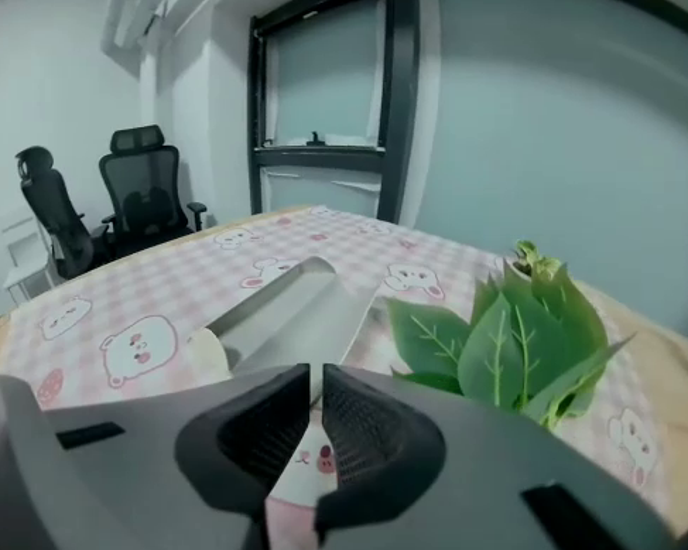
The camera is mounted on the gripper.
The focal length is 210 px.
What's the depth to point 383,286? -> 27.0 centimetres
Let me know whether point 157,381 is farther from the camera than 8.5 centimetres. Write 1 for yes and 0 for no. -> 1
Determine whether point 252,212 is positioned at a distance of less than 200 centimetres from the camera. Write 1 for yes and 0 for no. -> 1
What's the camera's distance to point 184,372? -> 13.9 centimetres
